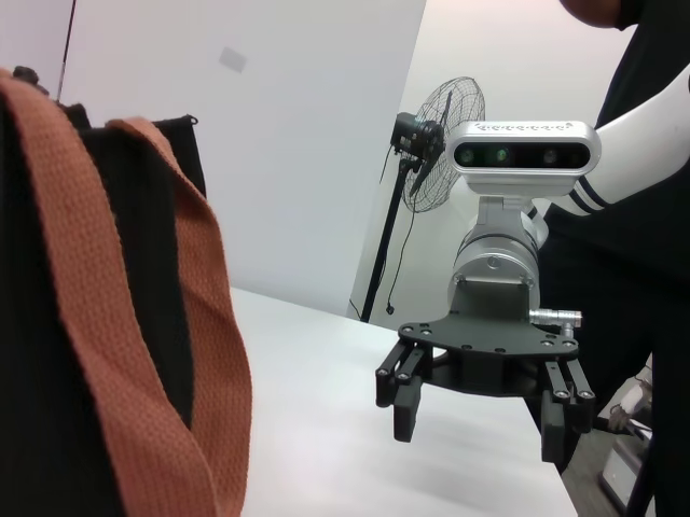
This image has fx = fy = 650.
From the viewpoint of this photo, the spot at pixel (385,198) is 268.9 cm away.
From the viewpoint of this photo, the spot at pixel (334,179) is 78.9 cm away.
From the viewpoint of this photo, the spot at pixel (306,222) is 80.0 cm away.
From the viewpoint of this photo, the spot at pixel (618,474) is 233.6 cm away.
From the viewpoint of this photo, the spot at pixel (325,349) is 65.7 cm away.
